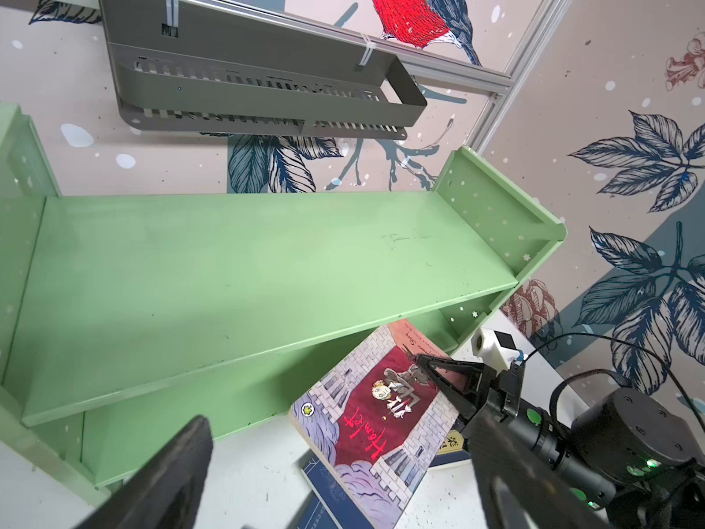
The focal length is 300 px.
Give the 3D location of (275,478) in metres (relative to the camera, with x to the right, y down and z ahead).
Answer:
(-0.106, 0.274, 0.409)

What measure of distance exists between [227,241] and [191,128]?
5.25 inches

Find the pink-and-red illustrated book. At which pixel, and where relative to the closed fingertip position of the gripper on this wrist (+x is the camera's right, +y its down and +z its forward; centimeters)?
[376, 421], offset (2.8, 10.3, 21.6)

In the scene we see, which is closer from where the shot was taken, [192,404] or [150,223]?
[150,223]

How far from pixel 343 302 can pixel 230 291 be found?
104mm

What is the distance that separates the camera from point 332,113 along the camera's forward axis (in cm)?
38.0

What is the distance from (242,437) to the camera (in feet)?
1.398

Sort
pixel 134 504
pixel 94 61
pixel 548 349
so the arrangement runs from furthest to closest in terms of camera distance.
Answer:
pixel 548 349 → pixel 94 61 → pixel 134 504

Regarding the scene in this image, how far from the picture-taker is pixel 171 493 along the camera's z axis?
0.240 feet

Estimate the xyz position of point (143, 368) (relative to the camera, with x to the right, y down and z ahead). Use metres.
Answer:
(-0.140, 0.065, 0.194)

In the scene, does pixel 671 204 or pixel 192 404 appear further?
pixel 671 204

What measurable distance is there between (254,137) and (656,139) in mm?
730

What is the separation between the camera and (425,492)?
1.511 feet

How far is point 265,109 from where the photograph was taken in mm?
332

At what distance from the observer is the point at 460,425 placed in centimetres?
34.1

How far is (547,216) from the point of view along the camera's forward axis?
0.370m

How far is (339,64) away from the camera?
46.3 cm

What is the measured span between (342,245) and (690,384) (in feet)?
2.384
